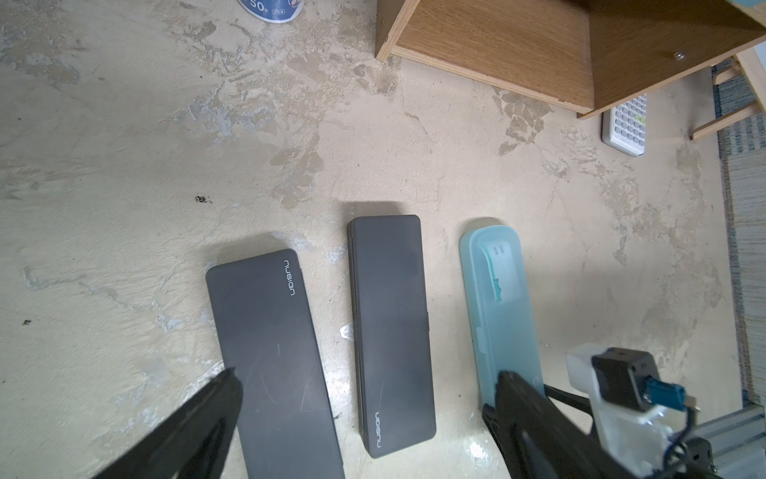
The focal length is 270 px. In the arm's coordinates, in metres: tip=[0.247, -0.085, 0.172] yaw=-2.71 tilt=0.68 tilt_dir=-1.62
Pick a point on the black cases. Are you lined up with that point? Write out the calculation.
Black cases: pixel (268, 355)
Spot straight below the gripper: (313, 319)
Gap right in the image: about -0.034 m
Gap up in the image: about -0.024 m
Image right, in the arm's axes = (cos(yaw), sin(yaw)) = (cos(-2.71), sin(-2.71)) = (-0.908, -0.418)
Image up, in the arm's axes = (-sin(yaw), cos(yaw)) = (0.418, -0.908)
Move = gap right * image right + gap up * image up = -0.034 * (-0.908, -0.418) + (-0.024) * (0.418, -0.908) = (0.021, 0.036) m
Goal = tip + move = (0.247, -0.085) + (0.021, 0.036) = (0.268, -0.049) m
Length of the move = sqrt(0.021^2 + 0.036^2) = 0.042 m
Lined up (within 0.02 m)? 0.042 >= 0.02, so no
